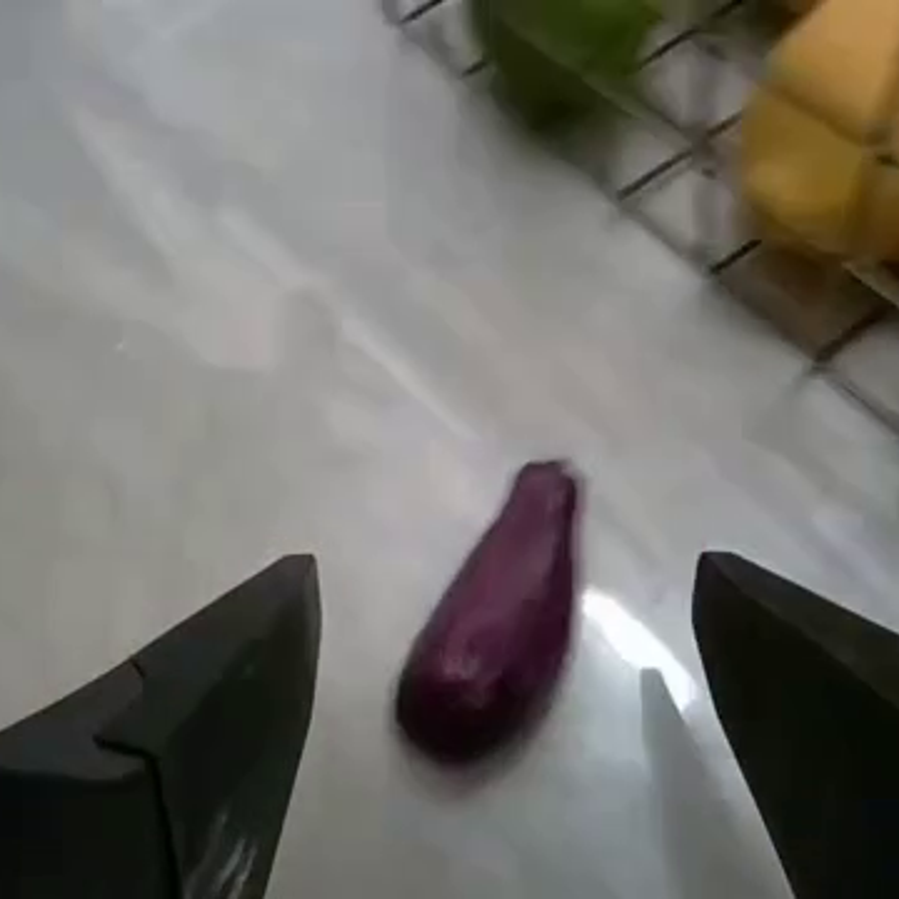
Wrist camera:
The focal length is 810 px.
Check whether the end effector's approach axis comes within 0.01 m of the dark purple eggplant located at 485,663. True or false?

False

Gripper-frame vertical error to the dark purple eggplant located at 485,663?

Down: 0.025 m

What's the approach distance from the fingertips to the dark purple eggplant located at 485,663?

0.019 m

